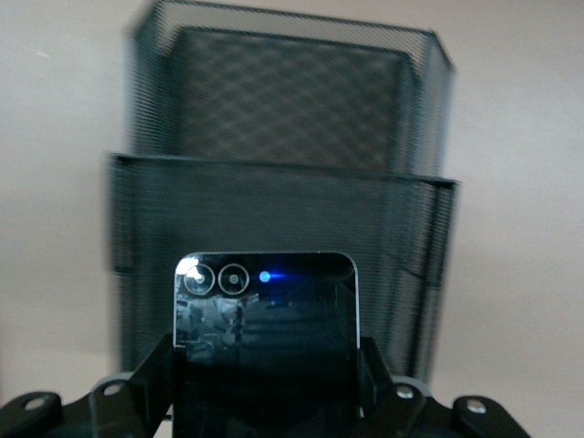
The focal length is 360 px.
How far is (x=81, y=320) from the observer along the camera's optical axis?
1.348ft

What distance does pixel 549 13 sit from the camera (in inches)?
15.39

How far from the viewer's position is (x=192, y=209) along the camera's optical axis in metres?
0.395

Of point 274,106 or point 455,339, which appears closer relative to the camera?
point 274,106

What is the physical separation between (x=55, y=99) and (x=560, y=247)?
23.83 inches

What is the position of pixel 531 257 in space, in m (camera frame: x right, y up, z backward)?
(0.297, -0.048, -0.435)

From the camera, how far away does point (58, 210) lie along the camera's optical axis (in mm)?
390

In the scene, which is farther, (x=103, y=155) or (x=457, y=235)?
(x=457, y=235)

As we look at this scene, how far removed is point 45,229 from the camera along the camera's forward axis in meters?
0.392

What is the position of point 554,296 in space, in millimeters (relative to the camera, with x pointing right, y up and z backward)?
(334, -99, -445)

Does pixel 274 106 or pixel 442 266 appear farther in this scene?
pixel 274 106

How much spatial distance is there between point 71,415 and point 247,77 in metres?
0.345

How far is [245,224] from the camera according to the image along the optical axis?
401mm

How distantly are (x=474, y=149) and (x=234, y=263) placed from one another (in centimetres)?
36.8

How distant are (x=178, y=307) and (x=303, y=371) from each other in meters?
0.055

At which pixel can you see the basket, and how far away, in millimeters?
(284, 117), 389 millimeters

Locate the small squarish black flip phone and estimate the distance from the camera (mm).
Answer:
(266,334), 140 mm

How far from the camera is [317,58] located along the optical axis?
38.1cm

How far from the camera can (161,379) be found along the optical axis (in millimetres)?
127
